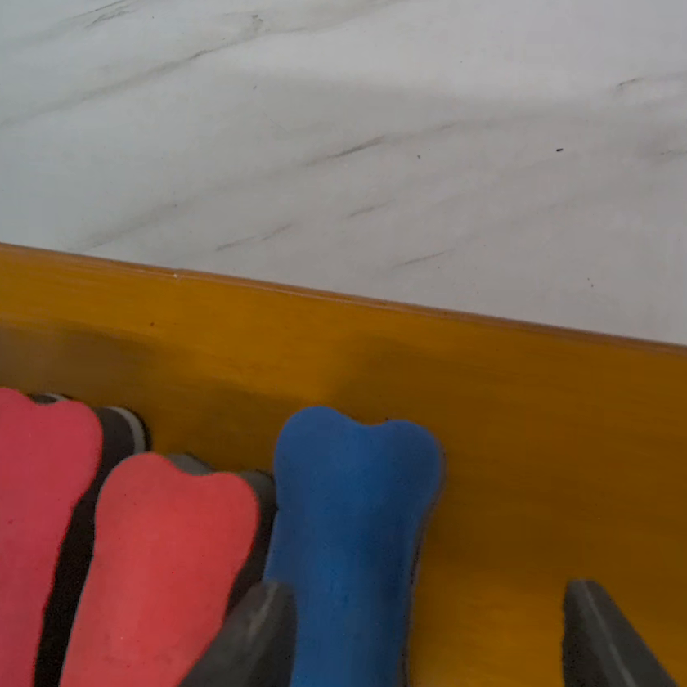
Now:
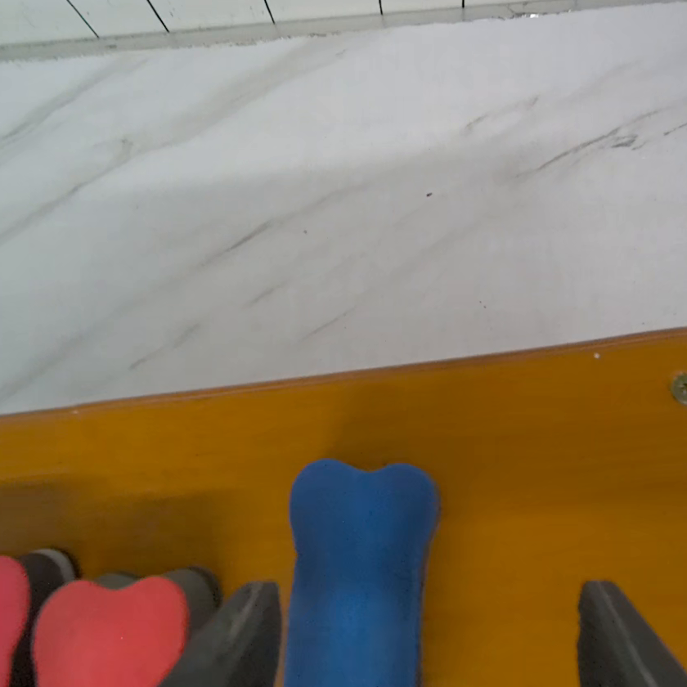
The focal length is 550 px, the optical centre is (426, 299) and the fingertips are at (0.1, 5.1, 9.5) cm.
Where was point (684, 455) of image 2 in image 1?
out of view
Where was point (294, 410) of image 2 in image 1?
[401, 338]
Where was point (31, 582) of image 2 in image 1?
[104, 440]
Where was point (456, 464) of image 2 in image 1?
[568, 447]
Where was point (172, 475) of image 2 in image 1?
[260, 370]
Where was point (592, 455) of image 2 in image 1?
out of view
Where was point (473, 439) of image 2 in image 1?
[597, 428]
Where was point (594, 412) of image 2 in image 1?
out of view
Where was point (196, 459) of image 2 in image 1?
[288, 360]
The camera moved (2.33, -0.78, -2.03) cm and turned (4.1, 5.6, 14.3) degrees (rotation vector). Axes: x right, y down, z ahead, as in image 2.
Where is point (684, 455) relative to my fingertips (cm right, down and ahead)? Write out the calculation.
Match in image 1: out of view, so can't triangulate
Depth ≈ 15.2 cm
Right of the camera ≈ 7.1 cm
Down from the camera ≈ 4.0 cm
Offset = (right, down, depth) - fingertips = (7.1, 4.0, 15.2) - (0.1, 5.1, 9.5) = (7.0, -1.1, 5.7) cm
If I closed now, would that point be between the fingertips? no
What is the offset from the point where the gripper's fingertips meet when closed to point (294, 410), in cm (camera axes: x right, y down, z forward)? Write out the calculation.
Match in image 1: (401, 338)
Lens distortion: small
With the camera's turn undone = (401, 338) rotated by (-4.1, -5.6, -14.3) degrees = (362, 390)
Disparity in x = 362 - 294 = 68 px
Pixels from centre = 362 - 426 = -64 px
Depth = (focal length * move right - pixels from centre * move ahead) / disparity = (550 * 2.33 - (-64) * (-2.03)) / 68 = (1281.5 - 129.92) / 68 = 1151.58 / 68 = 16.9 cm
Right of the camera ≈ -4.0 cm
Down from the camera ≈ 3.2 cm
Offset = (right, down, depth) - fingertips = (-4.0, 3.2, 16.9) - (0.1, 5.1, 9.5) = (-4.1, -1.9, 7.4) cm
If I closed now, would that point be between the fingertips? no
